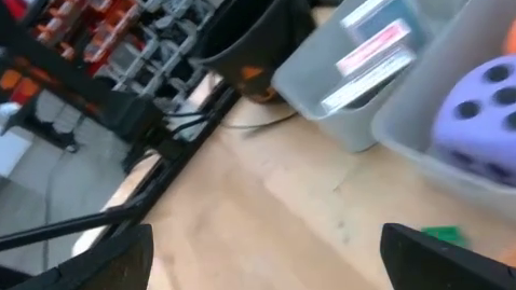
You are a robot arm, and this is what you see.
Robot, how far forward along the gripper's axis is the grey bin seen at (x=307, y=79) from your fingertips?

About 14.3 inches.

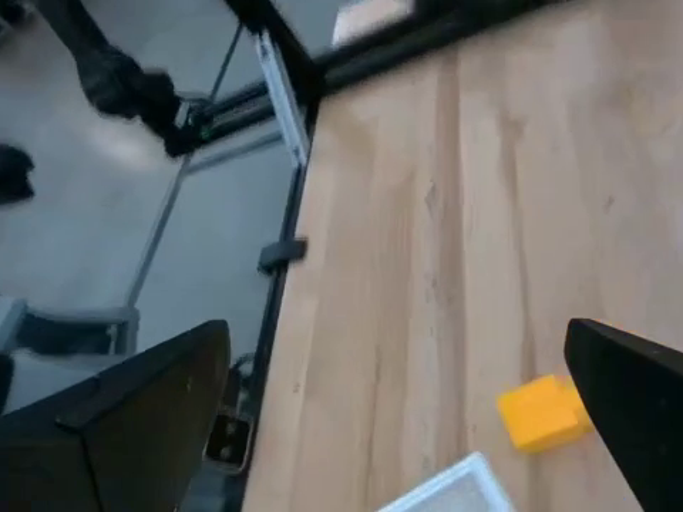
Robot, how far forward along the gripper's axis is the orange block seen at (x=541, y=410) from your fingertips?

About 4.5 inches.

